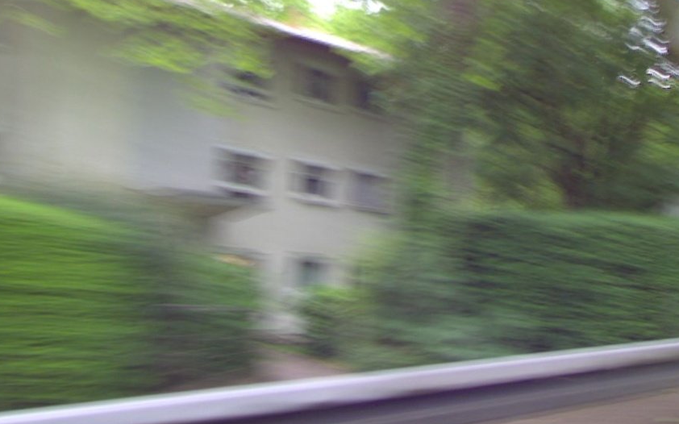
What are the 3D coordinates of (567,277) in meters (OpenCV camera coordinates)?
(2.47, 0.68, 8.55)

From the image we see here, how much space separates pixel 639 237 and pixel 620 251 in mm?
345

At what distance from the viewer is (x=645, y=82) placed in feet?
63.7

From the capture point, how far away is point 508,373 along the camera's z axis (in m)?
7.51

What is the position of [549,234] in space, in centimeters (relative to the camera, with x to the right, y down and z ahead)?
(228, 23, 857)

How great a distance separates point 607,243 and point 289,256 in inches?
543

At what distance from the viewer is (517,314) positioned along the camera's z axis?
315 inches

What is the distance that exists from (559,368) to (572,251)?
125 cm

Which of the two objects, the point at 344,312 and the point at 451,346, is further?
the point at 344,312

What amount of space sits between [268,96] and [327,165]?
2.64 m

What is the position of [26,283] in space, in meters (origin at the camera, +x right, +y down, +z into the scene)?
(-1.79, 0.40, 4.65)

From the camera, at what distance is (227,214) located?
64.5ft

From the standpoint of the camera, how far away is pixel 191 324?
7851mm

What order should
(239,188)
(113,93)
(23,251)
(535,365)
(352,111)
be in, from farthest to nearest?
(352,111), (239,188), (113,93), (535,365), (23,251)

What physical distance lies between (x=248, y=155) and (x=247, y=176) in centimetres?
54

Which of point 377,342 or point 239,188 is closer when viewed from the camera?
point 377,342

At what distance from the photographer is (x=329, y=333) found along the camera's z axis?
14918 mm

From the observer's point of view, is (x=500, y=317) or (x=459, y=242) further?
(x=459, y=242)

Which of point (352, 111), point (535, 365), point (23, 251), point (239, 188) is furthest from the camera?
point (352, 111)

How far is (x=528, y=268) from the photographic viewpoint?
8323 millimetres

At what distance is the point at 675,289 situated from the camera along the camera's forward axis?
977cm

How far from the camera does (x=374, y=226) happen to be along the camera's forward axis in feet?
31.0

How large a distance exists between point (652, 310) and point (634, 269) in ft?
1.75
